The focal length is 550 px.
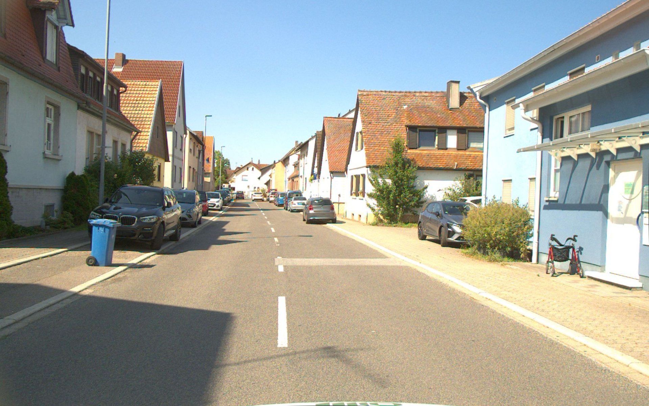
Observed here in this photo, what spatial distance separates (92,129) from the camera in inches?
905

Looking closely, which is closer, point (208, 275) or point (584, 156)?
point (208, 275)

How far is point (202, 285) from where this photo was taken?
31.8 feet

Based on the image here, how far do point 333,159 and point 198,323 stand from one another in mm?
38484

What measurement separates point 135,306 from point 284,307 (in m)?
2.13

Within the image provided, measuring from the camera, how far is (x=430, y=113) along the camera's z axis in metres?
32.2

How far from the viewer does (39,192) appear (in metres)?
17.6

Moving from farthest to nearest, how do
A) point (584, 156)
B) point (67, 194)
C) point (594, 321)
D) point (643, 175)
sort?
point (67, 194), point (584, 156), point (643, 175), point (594, 321)

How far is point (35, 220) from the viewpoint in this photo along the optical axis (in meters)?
17.8

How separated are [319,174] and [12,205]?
3850cm

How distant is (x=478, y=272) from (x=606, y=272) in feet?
8.03

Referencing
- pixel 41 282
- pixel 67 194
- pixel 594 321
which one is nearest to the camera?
pixel 594 321

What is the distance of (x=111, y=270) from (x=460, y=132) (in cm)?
2364

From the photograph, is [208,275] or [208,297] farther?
[208,275]

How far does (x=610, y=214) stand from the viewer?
1083 cm

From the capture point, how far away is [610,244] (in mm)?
10819

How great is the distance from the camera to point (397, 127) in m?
32.3

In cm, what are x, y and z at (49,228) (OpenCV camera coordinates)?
(-915, 89, 1783)

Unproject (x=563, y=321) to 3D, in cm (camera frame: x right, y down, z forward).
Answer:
(297, 147, 693)

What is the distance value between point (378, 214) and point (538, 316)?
76.2 ft

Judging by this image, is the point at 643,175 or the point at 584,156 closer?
the point at 643,175

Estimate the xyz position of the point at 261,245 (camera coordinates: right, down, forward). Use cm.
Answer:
(-223, 141, 1773)

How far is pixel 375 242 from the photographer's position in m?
18.6
